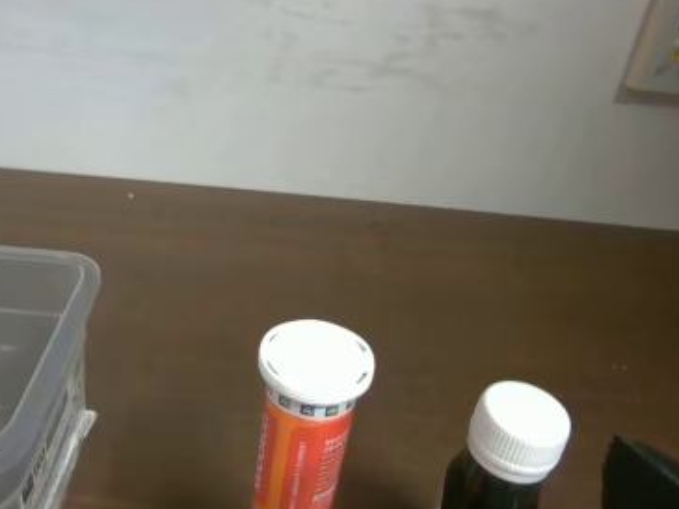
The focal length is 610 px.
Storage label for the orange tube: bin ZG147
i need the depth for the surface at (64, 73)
In this image, the depth of the surface at (64, 73) is roughly 556 millimetres.
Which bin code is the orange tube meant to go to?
Bin ZG147
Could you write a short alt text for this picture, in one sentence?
An orange tube and a dark bottle stand on a brown surface, with a clear plastic container at the left.
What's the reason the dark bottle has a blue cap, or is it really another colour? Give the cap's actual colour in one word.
White
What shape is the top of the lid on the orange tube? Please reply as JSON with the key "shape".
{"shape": "round"}
